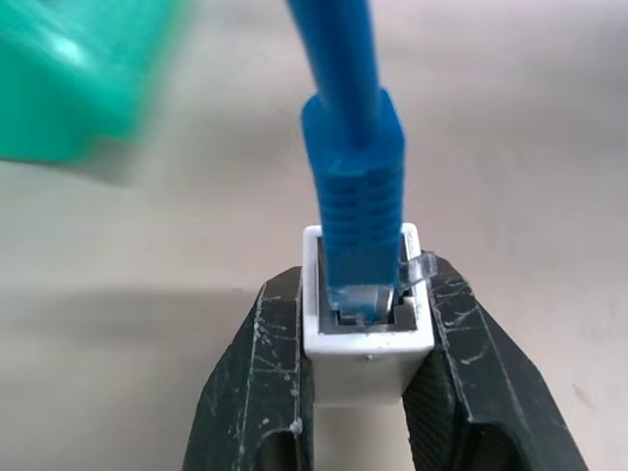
the white coupler at (362, 363) / the spot at (132, 410) distance (inches): 2
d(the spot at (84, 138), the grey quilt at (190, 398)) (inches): grey quilt not visible
